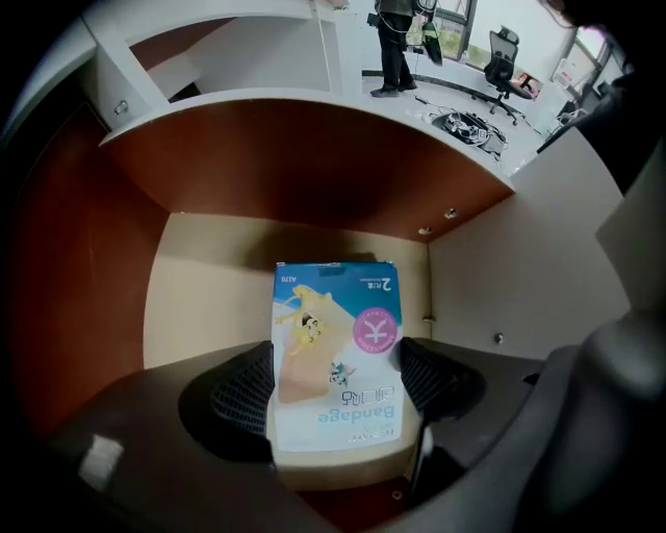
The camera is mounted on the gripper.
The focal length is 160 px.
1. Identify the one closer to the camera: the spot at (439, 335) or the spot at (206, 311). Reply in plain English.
Between the spot at (206, 311) and the spot at (439, 335), the nearer to the camera turns out to be the spot at (206, 311).
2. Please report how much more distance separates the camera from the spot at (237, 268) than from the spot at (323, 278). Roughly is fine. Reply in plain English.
The depth gap between the spot at (323, 278) and the farther spot at (237, 268) is 25 millimetres.
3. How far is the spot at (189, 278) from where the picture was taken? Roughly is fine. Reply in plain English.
The range from the camera to the spot at (189, 278) is 103 millimetres.
